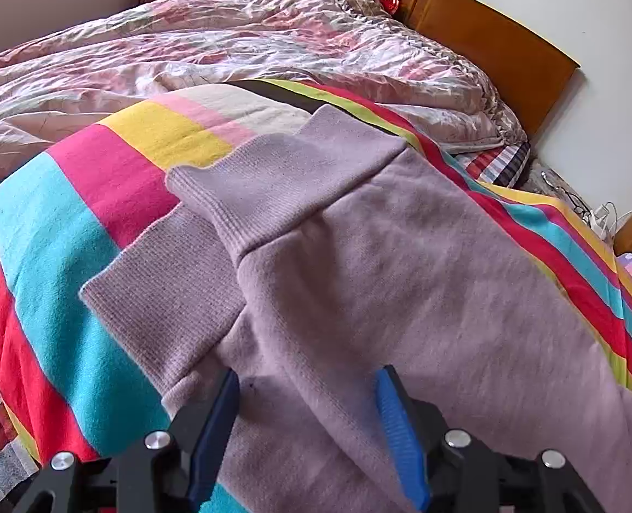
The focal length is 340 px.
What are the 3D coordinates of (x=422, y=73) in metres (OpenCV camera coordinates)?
(0.350, -0.614, 0.965)

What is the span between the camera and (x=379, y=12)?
114.6cm

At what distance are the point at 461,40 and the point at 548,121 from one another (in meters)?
0.504

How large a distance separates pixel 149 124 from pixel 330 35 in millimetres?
1156

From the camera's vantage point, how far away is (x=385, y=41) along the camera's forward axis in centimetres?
103.8

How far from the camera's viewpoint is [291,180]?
154mm

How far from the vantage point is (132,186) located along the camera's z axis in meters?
0.156

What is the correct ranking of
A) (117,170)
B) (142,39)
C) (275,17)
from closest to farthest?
(117,170) < (142,39) < (275,17)

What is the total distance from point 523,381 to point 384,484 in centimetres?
9.5

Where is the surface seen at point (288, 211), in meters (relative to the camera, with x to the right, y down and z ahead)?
(-0.011, -0.019, 0.140)

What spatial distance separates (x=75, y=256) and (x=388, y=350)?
0.147 meters

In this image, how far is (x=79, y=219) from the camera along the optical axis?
0.140 metres

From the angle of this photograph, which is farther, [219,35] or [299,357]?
[219,35]

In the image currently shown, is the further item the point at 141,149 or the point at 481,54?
the point at 481,54

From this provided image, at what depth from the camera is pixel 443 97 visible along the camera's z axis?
34.10 inches

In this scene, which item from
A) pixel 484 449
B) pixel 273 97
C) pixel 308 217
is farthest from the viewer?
pixel 273 97

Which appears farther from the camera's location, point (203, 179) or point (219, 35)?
point (219, 35)

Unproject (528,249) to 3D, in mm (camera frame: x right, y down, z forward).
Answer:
(195, -12, 269)

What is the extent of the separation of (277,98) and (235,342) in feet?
0.738

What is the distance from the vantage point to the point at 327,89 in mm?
339

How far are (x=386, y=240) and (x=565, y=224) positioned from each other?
13.91 inches

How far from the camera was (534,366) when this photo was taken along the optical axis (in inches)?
5.96

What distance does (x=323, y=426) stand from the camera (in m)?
0.109
